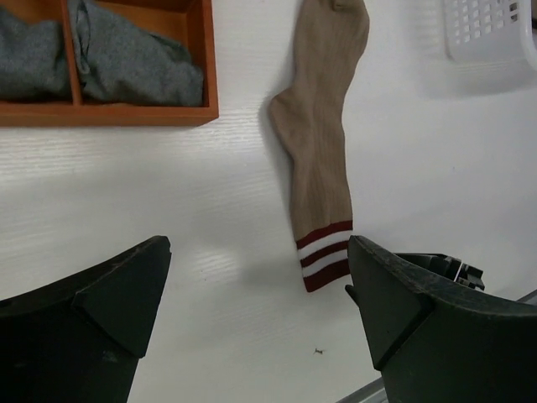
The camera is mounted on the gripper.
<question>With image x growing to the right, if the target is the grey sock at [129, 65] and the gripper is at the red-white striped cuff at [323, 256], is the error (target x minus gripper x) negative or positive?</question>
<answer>negative</answer>
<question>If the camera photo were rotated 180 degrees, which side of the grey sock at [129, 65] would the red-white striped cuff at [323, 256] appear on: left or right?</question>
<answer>left</answer>
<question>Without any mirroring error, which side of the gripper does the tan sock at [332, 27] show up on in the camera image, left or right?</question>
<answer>right</answer>
